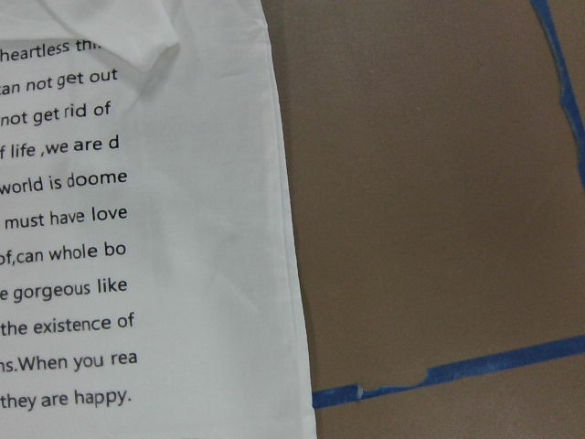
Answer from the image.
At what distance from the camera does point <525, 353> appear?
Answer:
Roughly 24.1 centimetres from the viewpoint.
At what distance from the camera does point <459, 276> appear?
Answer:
Roughly 25.1 centimetres from the viewpoint.
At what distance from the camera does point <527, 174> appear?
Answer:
Roughly 25.1 centimetres from the viewpoint.
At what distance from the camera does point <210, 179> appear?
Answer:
Roughly 25.6 centimetres from the viewpoint.
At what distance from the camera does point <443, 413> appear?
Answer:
Roughly 24.1 centimetres from the viewpoint.
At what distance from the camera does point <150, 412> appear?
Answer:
Roughly 24.9 centimetres from the viewpoint.
